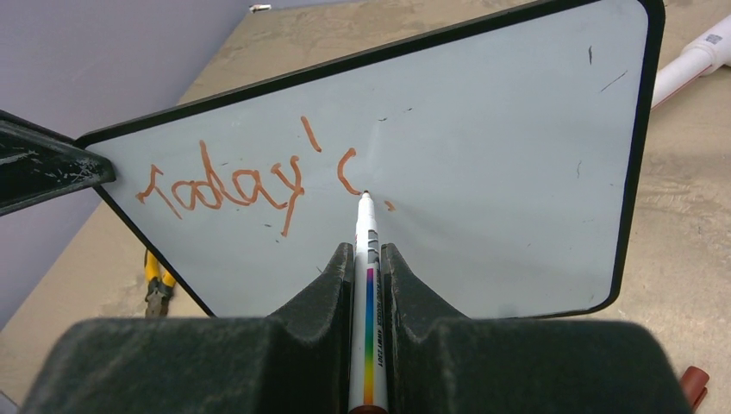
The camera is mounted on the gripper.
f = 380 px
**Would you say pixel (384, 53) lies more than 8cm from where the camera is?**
Yes

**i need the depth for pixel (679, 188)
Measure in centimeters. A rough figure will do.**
30cm

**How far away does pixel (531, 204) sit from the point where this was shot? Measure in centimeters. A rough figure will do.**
21cm

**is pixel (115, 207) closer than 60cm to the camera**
Yes

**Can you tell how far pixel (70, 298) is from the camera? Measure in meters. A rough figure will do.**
0.47m

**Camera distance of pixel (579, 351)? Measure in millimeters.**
32mm

